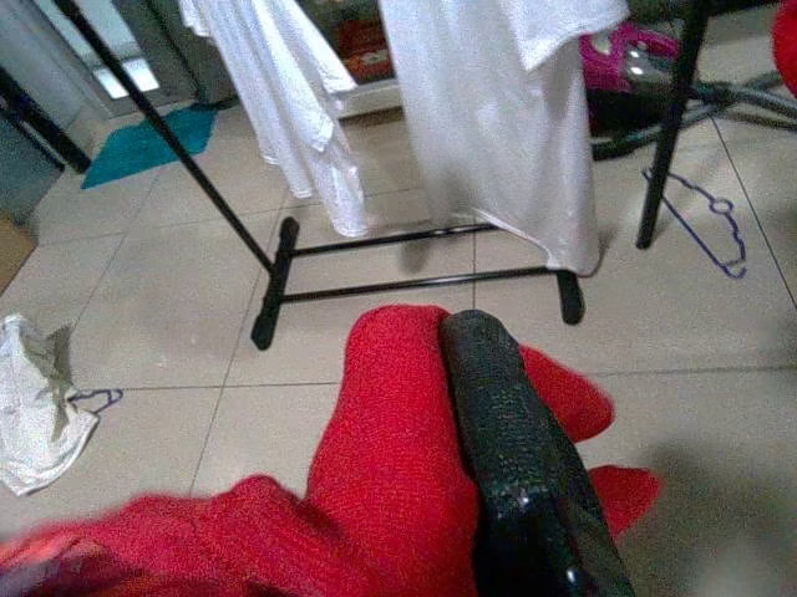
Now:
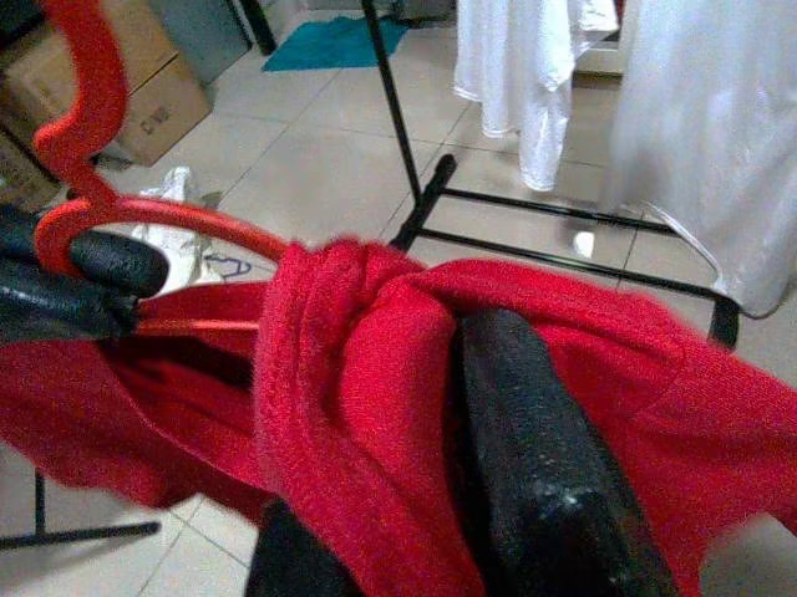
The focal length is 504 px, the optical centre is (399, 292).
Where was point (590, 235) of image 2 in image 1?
[435, 251]
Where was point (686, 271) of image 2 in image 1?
[525, 256]
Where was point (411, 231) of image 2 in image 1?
[275, 302]
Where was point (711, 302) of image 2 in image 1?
[554, 277]
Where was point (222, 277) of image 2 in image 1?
[93, 414]
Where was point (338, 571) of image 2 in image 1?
out of view
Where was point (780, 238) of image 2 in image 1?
[574, 207]
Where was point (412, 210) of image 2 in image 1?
[269, 281]
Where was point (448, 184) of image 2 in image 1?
[297, 245]
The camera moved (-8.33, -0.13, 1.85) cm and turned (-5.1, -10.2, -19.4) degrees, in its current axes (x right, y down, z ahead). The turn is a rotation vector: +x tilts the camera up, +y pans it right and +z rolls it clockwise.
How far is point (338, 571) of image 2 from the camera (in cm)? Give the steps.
Same point in image 1: out of view, so can't triangulate
Estimated depth ~ 5.2 cm
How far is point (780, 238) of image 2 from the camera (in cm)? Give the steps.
Same point in image 1: (574, 207)
Lens distortion: small
Without the rotation = (574, 207) rotated by (5.1, 10.2, 19.4) degrees = (713, 237)
Parallax in x = 713 - 780 = -67 px
Pixels from centre = 713 - 399 = 314 px
Depth = (focal length * move right - pixels from centre * move ahead) / parallax = (504 * (-8.33) - 314 * 1.85) / (-67) = (-4198.32 - 580.9) / (-67) = -4779.22 / (-67) = 71.3 cm
